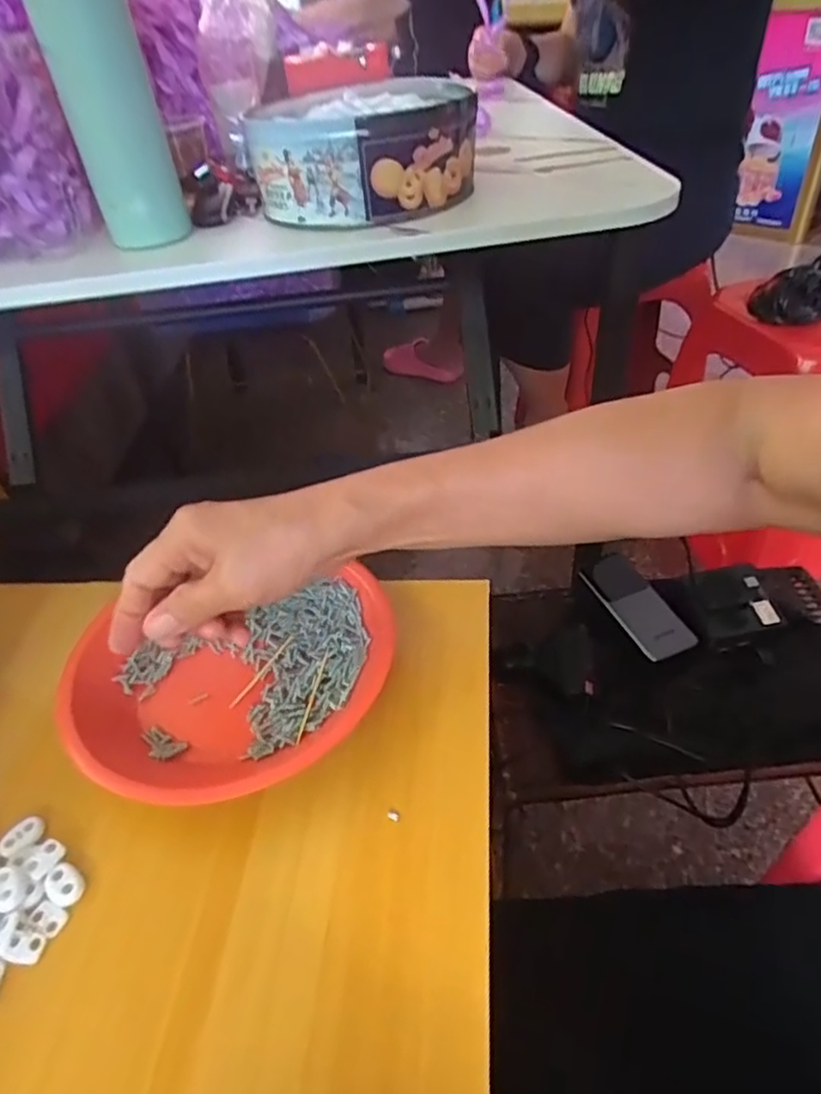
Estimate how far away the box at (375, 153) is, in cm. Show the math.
Opposite edges: (253, 175), (476, 134)
Real span ≈ 19.6 cm
Span in pixels = sqrt((476 - 253)^2 + (175 - 134)^2) = 227 px
Focal length ≈ 660 px
Depth = focal length * real span / span in pixels = 660 * 19.6 / 227 = 57.0 cm
